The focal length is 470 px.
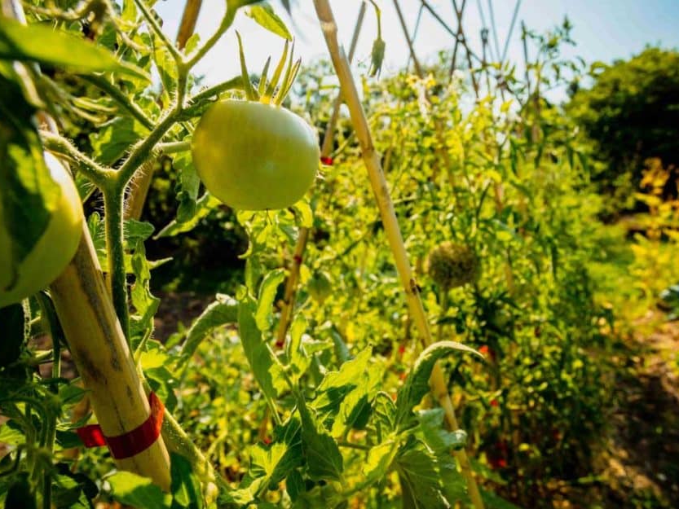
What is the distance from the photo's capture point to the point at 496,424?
158 centimetres

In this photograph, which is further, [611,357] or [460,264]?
[611,357]

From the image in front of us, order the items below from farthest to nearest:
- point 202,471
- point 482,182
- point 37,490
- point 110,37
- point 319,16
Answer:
point 482,182 → point 319,16 → point 110,37 → point 202,471 → point 37,490

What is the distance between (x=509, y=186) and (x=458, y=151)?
0.46m

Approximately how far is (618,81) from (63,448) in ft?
42.7

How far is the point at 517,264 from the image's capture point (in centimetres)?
152

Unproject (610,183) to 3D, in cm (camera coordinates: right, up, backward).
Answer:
(439, 115, -741)

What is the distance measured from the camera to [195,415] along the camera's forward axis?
65.1 inches

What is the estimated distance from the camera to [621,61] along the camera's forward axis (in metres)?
11.1

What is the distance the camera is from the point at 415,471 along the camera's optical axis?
41 centimetres

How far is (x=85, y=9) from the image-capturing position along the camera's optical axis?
23cm

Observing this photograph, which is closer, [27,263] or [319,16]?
[27,263]

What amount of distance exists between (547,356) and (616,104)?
10.9m

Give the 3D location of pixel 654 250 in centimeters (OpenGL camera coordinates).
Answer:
(226, 3, -327)

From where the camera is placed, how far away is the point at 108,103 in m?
0.31

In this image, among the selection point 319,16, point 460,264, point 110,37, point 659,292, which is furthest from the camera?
point 659,292

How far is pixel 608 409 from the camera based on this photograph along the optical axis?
215cm

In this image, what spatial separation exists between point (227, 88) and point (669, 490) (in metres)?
2.25

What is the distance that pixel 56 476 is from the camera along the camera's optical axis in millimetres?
369

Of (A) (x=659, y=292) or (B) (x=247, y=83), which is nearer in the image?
(B) (x=247, y=83)

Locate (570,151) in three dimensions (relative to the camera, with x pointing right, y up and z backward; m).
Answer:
(0.58, 0.26, -1.15)

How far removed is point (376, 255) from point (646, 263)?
269 cm

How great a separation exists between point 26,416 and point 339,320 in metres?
1.23
